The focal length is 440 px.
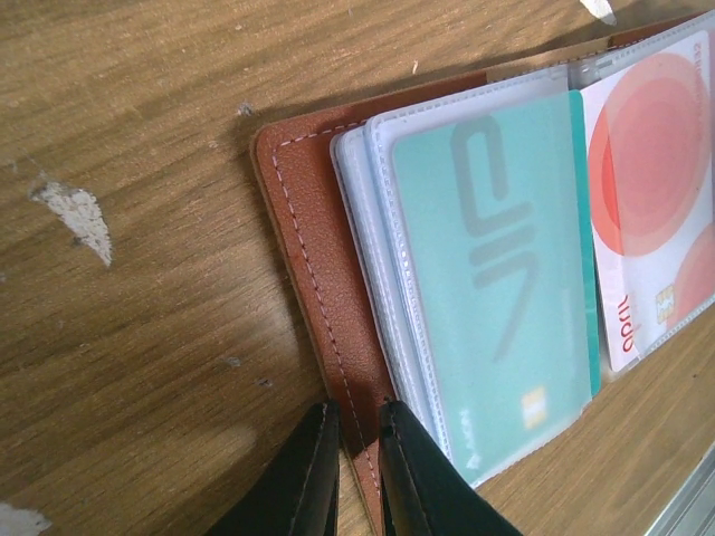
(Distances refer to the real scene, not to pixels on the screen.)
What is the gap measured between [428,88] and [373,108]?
0.051 ft

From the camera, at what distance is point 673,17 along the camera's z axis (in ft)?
0.45

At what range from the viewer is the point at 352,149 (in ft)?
0.26

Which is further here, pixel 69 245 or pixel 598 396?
pixel 598 396

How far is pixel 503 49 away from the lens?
0.11 m

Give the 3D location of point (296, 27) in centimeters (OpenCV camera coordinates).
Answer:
(-1.1, -4.5, 8.1)

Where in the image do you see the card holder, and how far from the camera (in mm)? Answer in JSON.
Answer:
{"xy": [306, 233], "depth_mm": 83}

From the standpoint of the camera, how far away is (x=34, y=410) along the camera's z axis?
0.07 m

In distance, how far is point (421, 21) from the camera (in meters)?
0.09

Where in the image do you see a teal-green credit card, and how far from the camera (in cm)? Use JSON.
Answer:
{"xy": [503, 279], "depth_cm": 10.0}

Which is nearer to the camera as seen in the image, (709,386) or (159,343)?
(159,343)

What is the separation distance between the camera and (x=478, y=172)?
0.302ft

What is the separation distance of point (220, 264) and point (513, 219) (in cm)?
6.4

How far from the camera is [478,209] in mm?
93

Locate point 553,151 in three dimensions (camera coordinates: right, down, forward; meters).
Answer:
(0.046, -0.028, 0.101)

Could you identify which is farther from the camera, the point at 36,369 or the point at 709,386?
the point at 709,386

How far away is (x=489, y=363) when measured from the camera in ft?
0.34

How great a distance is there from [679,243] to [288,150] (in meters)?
0.13

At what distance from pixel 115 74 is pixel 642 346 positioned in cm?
15.5
